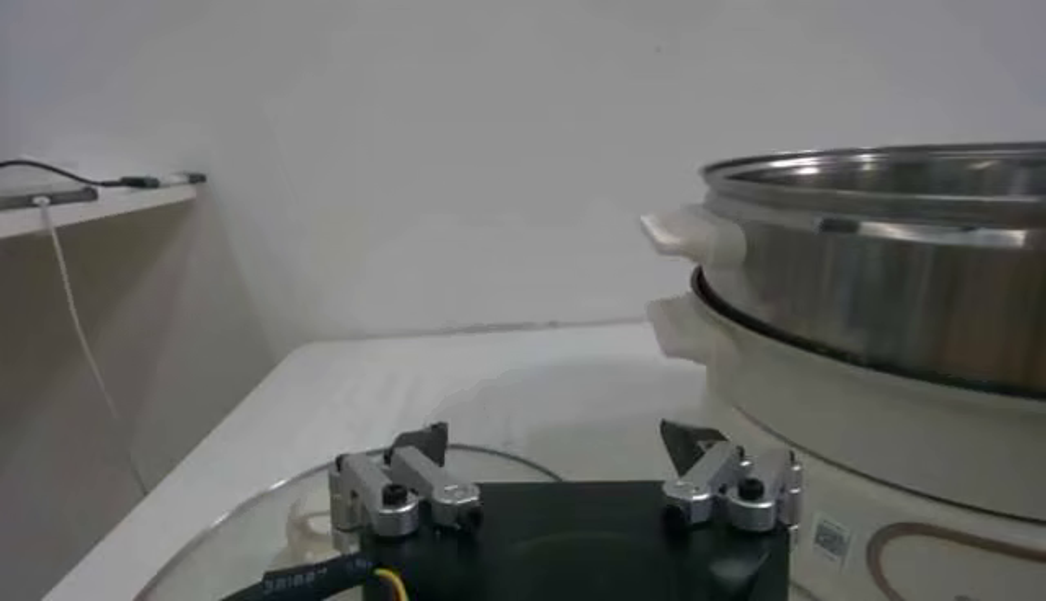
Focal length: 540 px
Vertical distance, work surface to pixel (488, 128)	0.248 meters
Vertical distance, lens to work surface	0.259 meters
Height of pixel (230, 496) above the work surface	0.000 meters
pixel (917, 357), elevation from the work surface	0.160 meters
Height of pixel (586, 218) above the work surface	0.136 meters
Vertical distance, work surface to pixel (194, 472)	0.000 meters
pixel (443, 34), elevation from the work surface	0.351 meters
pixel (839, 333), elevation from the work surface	0.163 meters
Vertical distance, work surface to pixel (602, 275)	0.062 meters
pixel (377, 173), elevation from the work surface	0.205 meters
